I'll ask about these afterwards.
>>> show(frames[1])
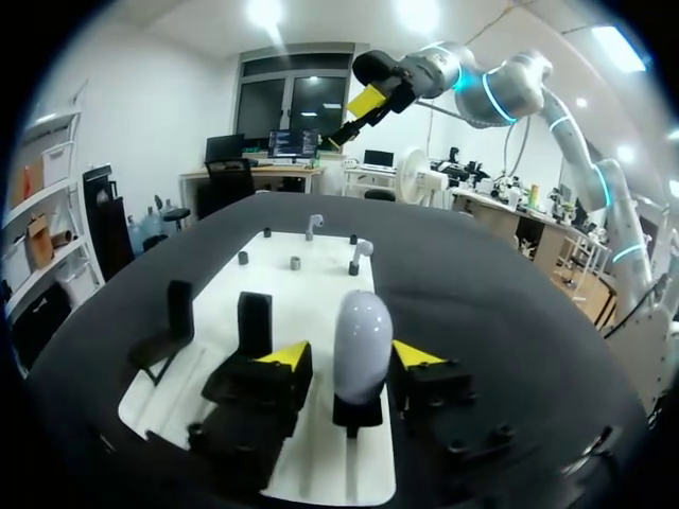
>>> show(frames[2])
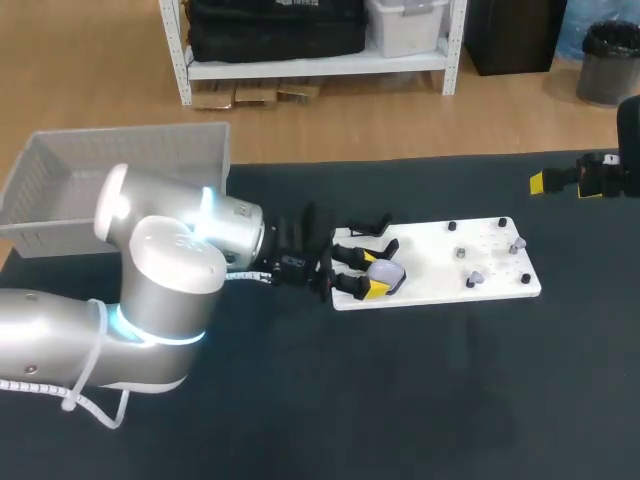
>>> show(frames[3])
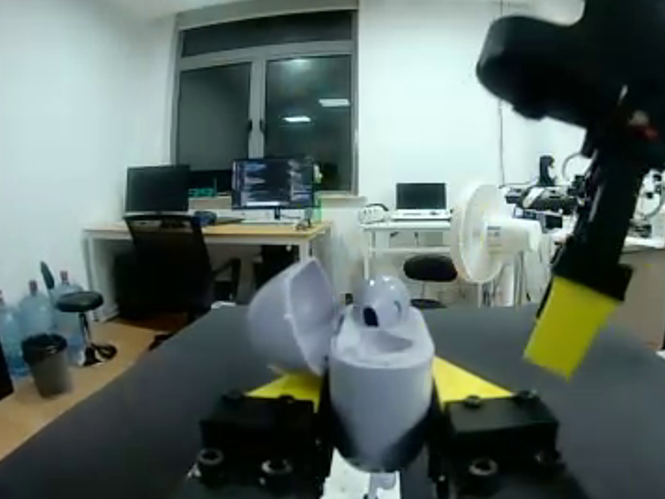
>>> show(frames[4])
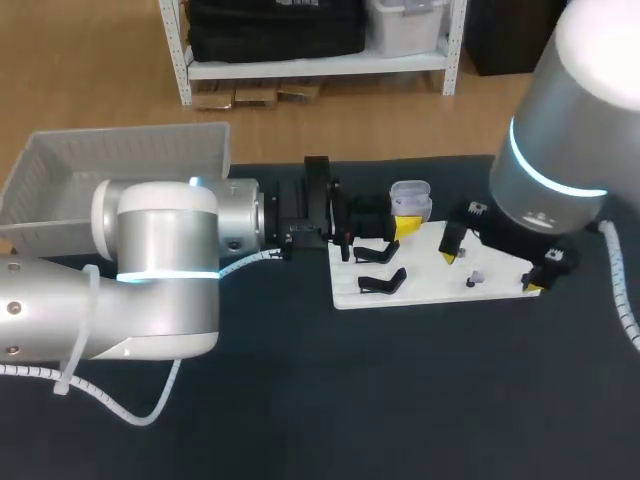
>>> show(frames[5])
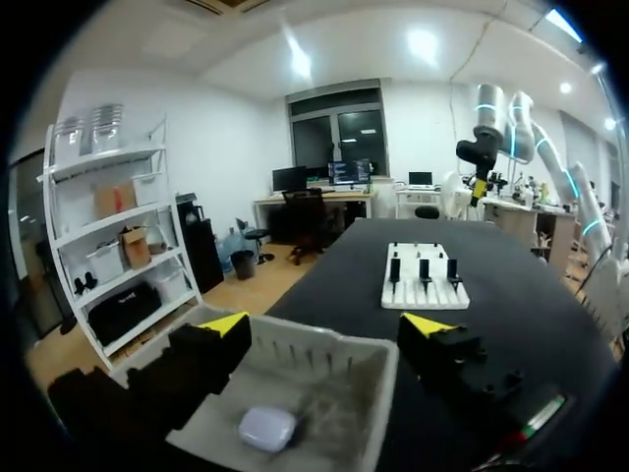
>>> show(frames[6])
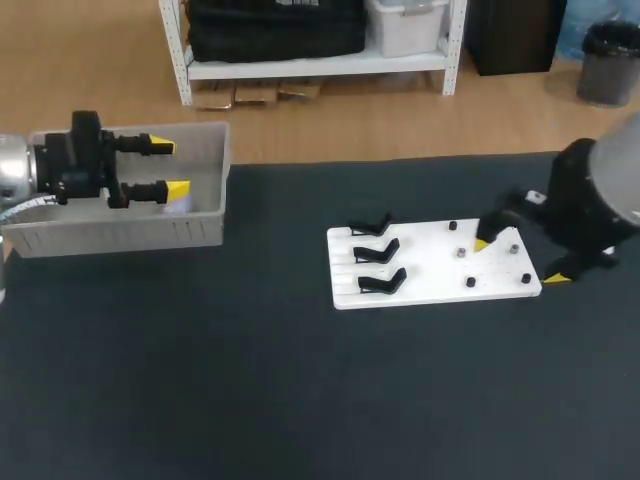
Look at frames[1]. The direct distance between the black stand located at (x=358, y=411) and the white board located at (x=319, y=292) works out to 0.127 metres.
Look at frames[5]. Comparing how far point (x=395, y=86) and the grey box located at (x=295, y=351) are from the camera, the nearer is the grey box located at (x=295, y=351).
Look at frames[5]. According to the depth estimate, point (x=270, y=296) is 1.735 metres from the camera.
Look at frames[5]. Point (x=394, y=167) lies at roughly 2.797 metres from the camera.
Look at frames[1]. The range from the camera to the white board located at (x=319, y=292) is 0.195 metres.
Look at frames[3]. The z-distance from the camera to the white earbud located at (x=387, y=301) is 0.110 metres.
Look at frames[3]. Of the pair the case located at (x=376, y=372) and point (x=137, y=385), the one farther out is point (x=137, y=385).
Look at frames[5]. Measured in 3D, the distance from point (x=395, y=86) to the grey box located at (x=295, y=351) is 3.491 metres.
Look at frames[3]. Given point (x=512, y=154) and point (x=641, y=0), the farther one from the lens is point (x=512, y=154).
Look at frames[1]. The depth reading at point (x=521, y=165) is 2.140 metres.
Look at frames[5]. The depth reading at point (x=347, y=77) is 2.362 metres.
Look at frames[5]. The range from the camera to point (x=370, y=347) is 0.158 metres.
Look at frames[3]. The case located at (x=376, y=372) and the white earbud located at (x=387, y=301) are 0.023 metres apart.
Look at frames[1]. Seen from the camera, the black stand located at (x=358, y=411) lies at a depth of 0.077 metres.
